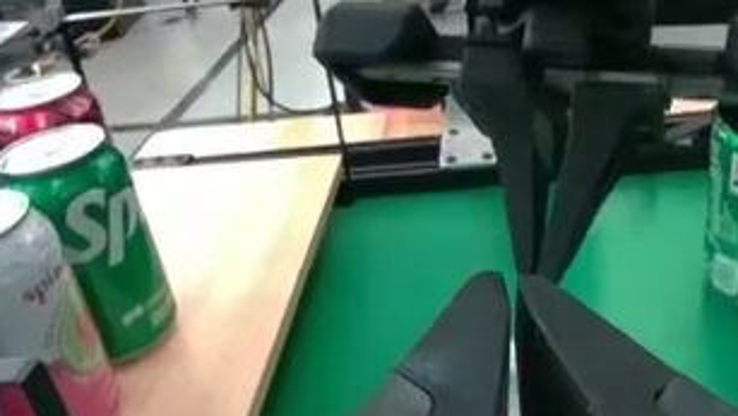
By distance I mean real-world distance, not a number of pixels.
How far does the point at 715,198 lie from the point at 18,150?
0.384 m

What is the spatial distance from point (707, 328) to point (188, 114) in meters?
3.022

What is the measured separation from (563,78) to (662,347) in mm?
243

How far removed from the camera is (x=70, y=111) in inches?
19.18

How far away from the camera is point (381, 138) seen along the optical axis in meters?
0.737

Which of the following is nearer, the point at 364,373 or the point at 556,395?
the point at 556,395

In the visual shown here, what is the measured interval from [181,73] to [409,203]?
3.234 metres

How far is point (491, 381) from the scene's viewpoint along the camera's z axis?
2.82 inches

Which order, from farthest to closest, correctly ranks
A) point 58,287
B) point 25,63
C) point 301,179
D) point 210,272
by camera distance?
point 25,63 > point 301,179 > point 210,272 > point 58,287

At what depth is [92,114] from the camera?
0.499 meters

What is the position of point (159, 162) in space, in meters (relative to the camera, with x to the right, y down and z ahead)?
(-0.194, -0.044, 0.750)

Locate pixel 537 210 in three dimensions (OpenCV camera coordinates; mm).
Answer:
(59, 1, 268)

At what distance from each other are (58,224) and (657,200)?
41.5 cm

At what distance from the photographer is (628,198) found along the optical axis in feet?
1.933

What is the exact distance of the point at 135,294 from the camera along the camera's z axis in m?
0.427

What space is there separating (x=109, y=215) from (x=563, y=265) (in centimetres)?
24.2

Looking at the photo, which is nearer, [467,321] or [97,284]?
[467,321]

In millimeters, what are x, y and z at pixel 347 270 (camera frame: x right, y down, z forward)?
(-14, 44, 571)

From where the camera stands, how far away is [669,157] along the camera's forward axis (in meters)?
0.612

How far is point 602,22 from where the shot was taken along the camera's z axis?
0.256 meters

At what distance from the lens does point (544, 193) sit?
0.273m

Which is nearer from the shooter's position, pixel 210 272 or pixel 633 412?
pixel 633 412

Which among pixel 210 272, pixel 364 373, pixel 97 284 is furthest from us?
pixel 210 272
